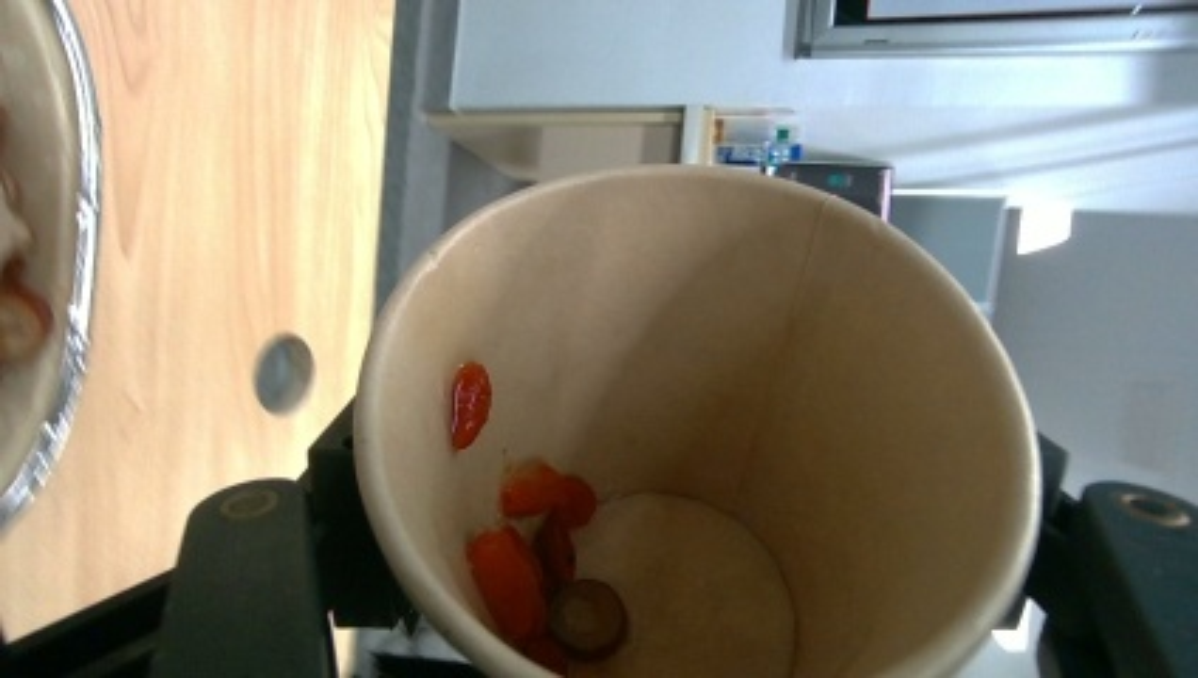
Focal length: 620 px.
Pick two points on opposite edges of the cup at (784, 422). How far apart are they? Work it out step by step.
Actual span: about 7.5 cm
Edge pixels: (357, 422), (1032, 422)
Span in pixels = 1032 - 357 = 675 px
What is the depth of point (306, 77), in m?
0.369
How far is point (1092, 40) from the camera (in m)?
1.212
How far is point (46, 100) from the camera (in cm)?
13.1
